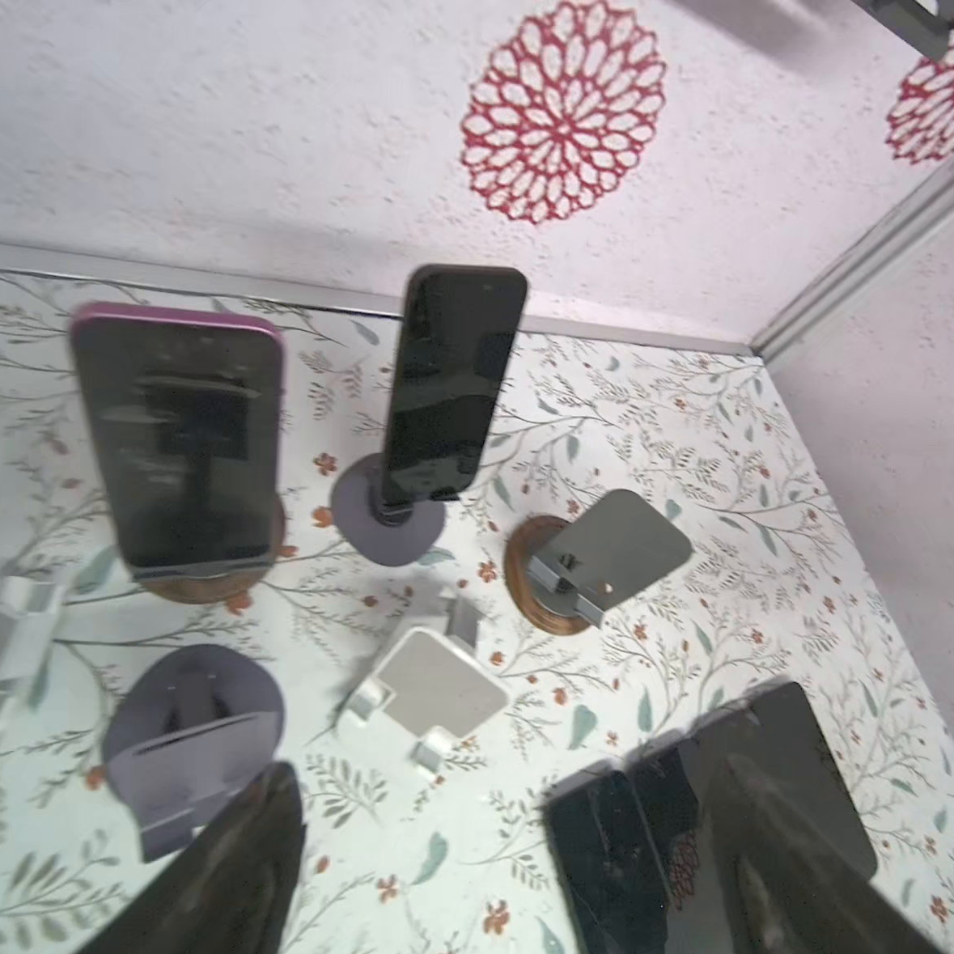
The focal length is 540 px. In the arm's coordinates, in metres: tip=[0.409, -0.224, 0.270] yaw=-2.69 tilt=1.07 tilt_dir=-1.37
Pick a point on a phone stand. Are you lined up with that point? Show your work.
Phone stand: at (394, 537)
Spot straight below the gripper: (305, 826)
Gap right in the picture ≈ 0.030 m
Gap up in the picture ≈ 0.169 m
Picture right, in the arm's axes = (cos(yaw), sin(yaw)) = (cos(-2.69), sin(-2.69)) = (-0.900, -0.436)
Picture up, in the arm's axes = (-sin(yaw), cos(yaw)) = (0.436, -0.900)
Move = gap right * picture right + gap up * picture up = 0.030 * (-0.900, -0.436) + 0.169 * (0.436, -0.900) = (0.047, -0.165) m
Goal = tip + move = (0.409, -0.224) + (0.047, -0.165) = (0.456, -0.389) m
Distance to move = sqrt(0.047^2 + (-0.165)^2) = 0.172 m
Lined up (within 0.02 m)? 0.172 >= 0.02, so no
